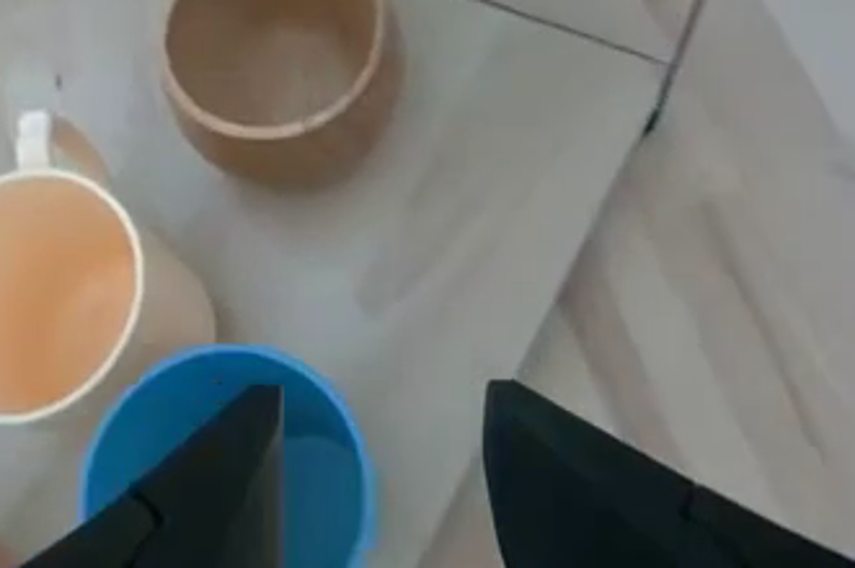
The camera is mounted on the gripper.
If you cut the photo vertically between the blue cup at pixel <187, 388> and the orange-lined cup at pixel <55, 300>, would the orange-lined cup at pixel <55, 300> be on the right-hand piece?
no
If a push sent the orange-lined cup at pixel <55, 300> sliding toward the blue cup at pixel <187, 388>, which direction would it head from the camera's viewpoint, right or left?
right
